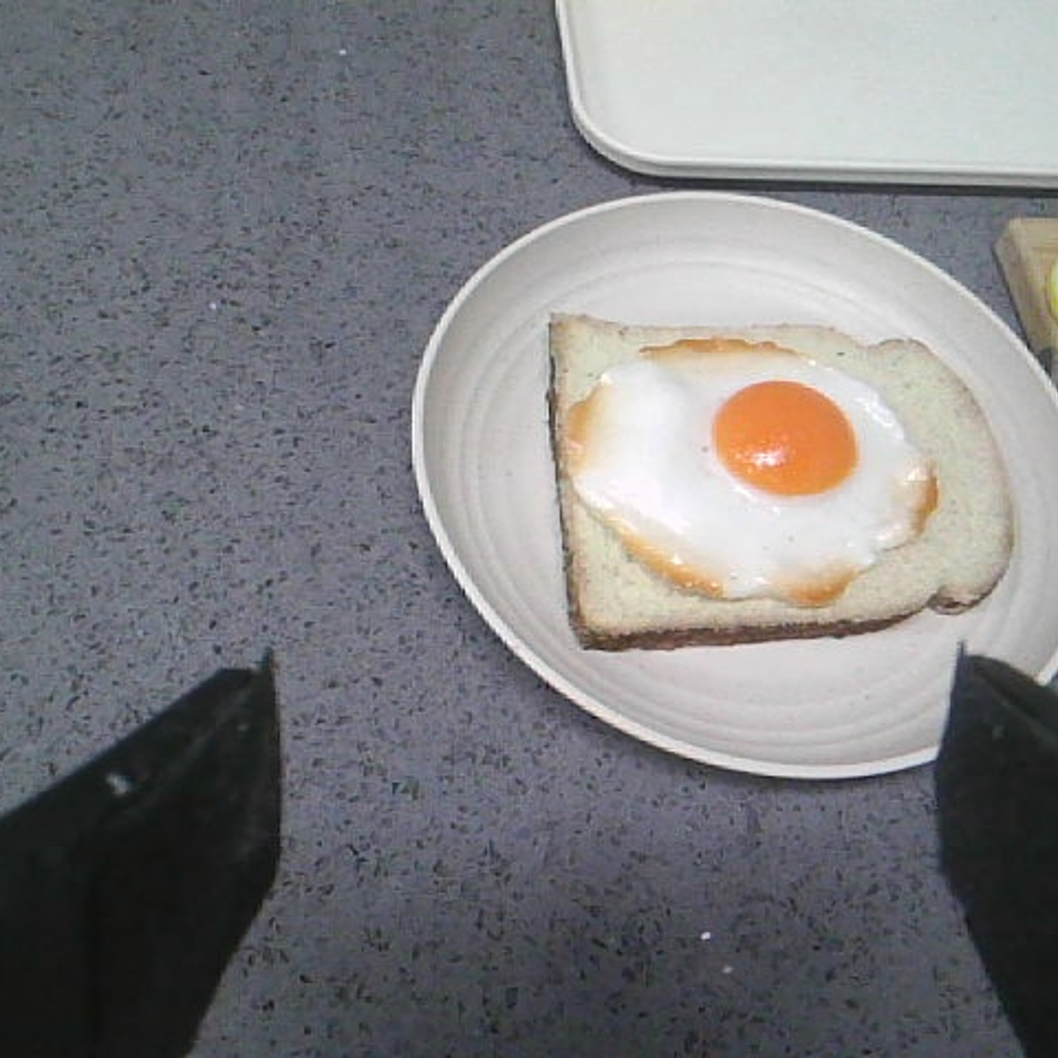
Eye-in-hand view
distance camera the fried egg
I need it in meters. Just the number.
0.304
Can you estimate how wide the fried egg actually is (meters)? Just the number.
0.090
